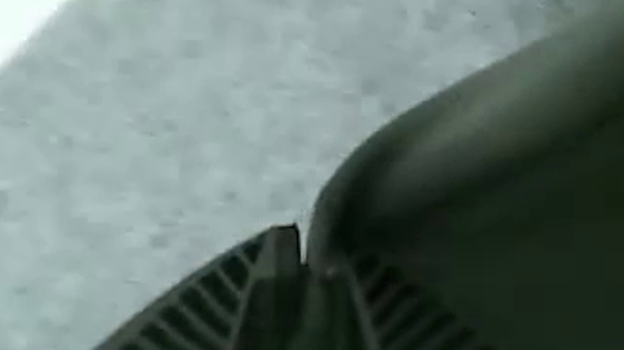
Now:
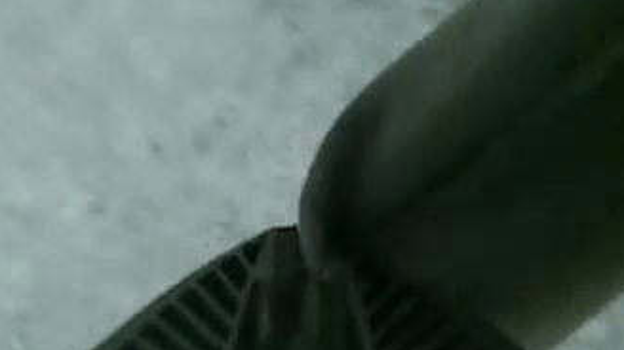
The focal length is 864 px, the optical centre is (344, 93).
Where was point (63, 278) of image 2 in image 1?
[112, 300]
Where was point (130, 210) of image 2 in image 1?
[193, 248]
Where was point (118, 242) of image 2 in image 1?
[174, 277]
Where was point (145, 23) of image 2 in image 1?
[252, 77]
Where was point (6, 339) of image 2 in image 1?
[42, 347]
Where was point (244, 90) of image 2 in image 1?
[329, 158]
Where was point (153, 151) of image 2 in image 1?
[229, 197]
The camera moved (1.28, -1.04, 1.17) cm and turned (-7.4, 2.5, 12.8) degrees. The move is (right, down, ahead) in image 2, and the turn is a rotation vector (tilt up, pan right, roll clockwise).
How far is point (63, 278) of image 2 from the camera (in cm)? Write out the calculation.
In image 1: (112, 300)
Lens distortion: small
Corrected for the turn = (112, 300) rotated by (7.4, -2.5, -12.8) degrees = (117, 237)
Shift in x = 117 - 63 = 54 px
Pixels from centre = 117 - 344 = -227 px
Depth = (focal length · move right - pixels from centre · move ahead) / shift = (864 · 1.28 - (-227) · 1.17) / 54 = (1105.92 - (-265.59)) / 54 = 1371.51 / 54 = 25.4 cm
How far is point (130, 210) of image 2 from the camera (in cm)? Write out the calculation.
In image 1: (193, 248)
Lens distortion: small
Corrected for the turn = (193, 248) rotated by (7.4, -2.5, -12.8) degrees = (183, 170)
Shift in x = 183 - 130 = 53 px
Pixels from centre = 183 - 344 = -161 px
Depth = (focal length · move right - pixels from centre · move ahead) / shift = (864 · 1.28 - (-161) · 1.17) / 53 = (1105.92 - (-188.37)) / 53 = 1294.29 / 53 = 24.4 cm
